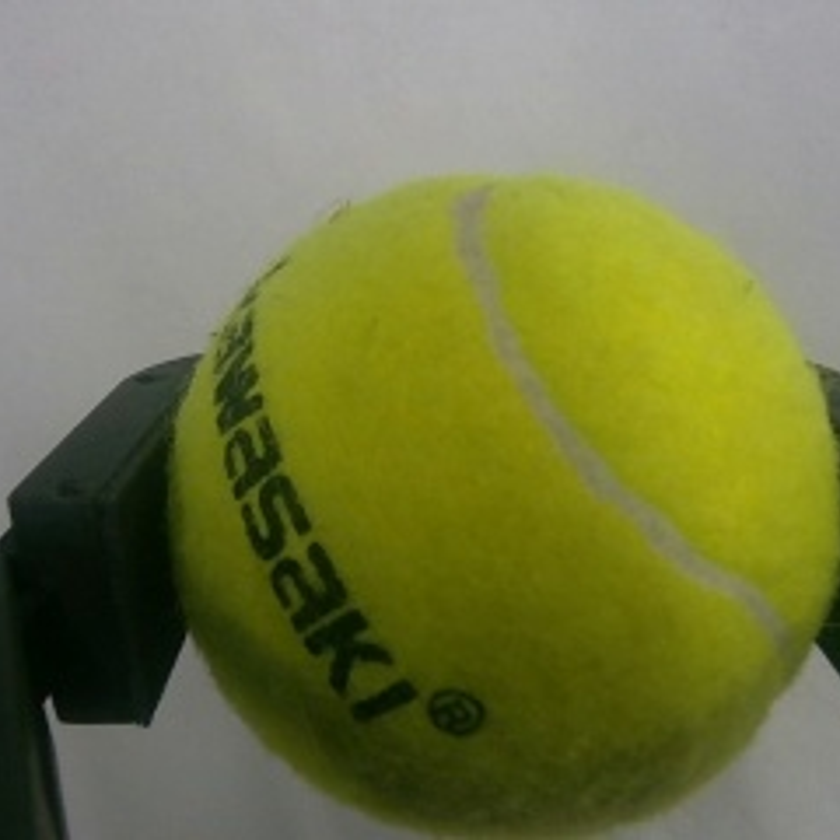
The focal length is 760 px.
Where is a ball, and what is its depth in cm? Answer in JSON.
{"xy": [509, 463], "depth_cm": 6.2}
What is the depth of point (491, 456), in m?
0.062
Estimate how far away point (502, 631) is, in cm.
6.1
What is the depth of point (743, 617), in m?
0.064
